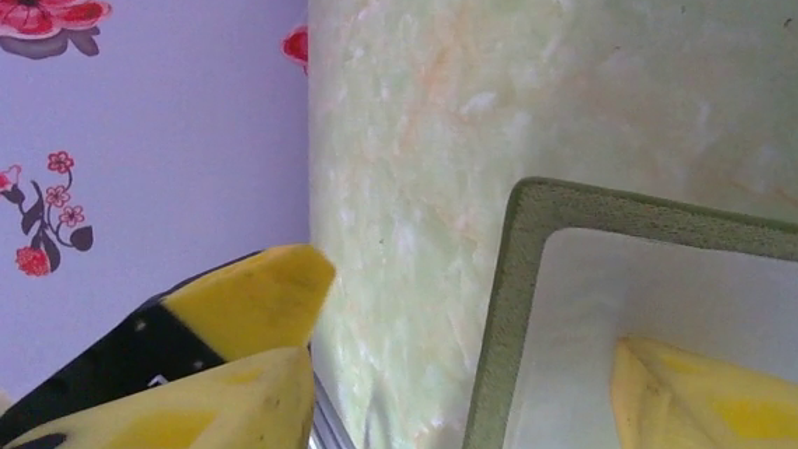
1. How far sideways, vertically and forward or back is the card holder at <672, 267> from the tool tip? Use a full sentence.
Relative to the jaws and in their own frame, the card holder at <672, 267> is 36 mm right, 15 mm up and 8 mm forward.
